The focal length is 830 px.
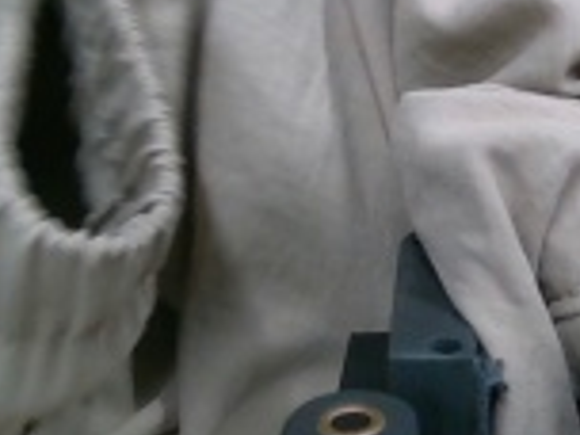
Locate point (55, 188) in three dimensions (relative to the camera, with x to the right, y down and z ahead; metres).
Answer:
(-0.028, -0.003, 0.108)

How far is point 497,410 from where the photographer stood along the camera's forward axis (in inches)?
2.93

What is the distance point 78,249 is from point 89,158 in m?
0.02

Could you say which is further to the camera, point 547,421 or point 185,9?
point 185,9

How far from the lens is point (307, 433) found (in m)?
0.07

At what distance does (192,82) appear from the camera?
120 mm

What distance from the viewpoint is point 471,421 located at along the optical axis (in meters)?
0.07

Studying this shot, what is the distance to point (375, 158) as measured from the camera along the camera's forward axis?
110 mm

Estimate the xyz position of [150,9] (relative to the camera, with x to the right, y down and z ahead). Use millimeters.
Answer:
(-19, -29, 124)

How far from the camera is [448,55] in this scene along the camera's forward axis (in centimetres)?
9.4

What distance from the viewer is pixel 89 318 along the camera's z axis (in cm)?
9.7

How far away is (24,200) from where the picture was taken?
0.324 feet

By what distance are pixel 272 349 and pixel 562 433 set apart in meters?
0.04

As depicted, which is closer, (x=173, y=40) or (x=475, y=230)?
(x=475, y=230)

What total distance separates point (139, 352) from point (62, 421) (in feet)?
0.04

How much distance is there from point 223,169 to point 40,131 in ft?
0.08

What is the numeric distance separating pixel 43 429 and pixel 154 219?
2.6 centimetres

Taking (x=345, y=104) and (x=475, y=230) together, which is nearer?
(x=475, y=230)

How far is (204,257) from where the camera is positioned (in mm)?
106

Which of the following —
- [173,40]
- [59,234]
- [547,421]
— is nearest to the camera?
[547,421]

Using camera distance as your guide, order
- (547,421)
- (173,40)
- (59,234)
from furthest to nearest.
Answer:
1. (173,40)
2. (59,234)
3. (547,421)

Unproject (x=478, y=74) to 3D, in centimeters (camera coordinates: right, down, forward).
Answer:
(2.2, -1.7, 9.4)
